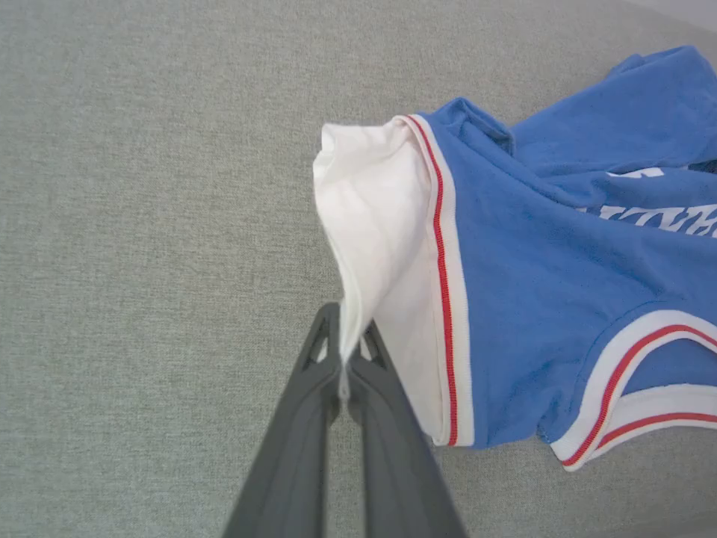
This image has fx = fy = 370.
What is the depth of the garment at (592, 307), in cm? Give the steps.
Actual span ≈ 20.4 cm
Edges: (559, 101), (615, 446)
Span in the image = √((615 - 559)² + (446 - 101)²) = 350 px
Depth = focal length × actual span / span in the image = 370 × 20.4 / 350 = 21.6 cm
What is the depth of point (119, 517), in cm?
15.8
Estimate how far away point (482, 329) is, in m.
0.185
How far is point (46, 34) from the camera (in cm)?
21.1
